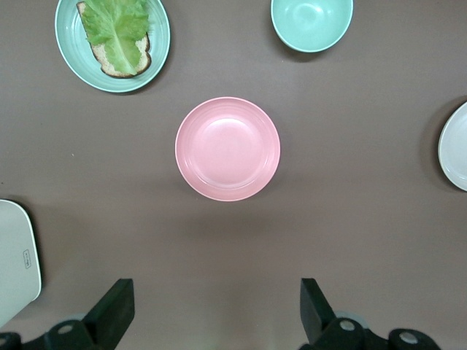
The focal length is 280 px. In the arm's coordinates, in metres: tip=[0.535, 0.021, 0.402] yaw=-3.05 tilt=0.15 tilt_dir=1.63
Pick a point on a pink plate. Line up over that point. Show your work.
Pink plate: at (228, 145)
Spot straight below the gripper: (231, 161)
Error right in the picture ≈ -0.005 m
Error up in the picture ≈ 0.032 m
Picture right, in the arm's axes = (cos(yaw), sin(yaw)) = (cos(-3.05), sin(-3.05)) = (-0.996, -0.091)
Picture up, in the arm's axes = (-sin(yaw), cos(yaw)) = (0.091, -0.996)
Move = error right * picture right + error up * picture up = -0.005 * (-0.996, -0.091) + 0.032 * (0.091, -0.996) = (0.008, -0.031) m
Goal = tip + move = (0.535, 0.021) + (0.008, -0.031) = (0.543, -0.010) m
Length of the move = sqrt(0.008^2 + (-0.031)^2) = 0.032 m
Lined up already (within 0.02 m)? 0.032 >= 0.02, so no
